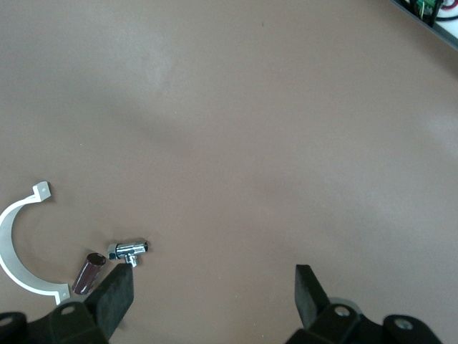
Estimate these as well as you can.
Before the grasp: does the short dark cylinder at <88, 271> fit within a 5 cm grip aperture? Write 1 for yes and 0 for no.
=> 1
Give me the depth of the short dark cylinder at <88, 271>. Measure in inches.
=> 16.9 in.
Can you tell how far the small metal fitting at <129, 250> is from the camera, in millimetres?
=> 427 mm.
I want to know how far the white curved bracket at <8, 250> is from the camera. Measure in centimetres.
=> 44.6 cm.
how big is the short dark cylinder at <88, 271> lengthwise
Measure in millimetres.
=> 68 mm.
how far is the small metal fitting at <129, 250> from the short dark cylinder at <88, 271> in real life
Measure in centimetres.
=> 7.3 cm.
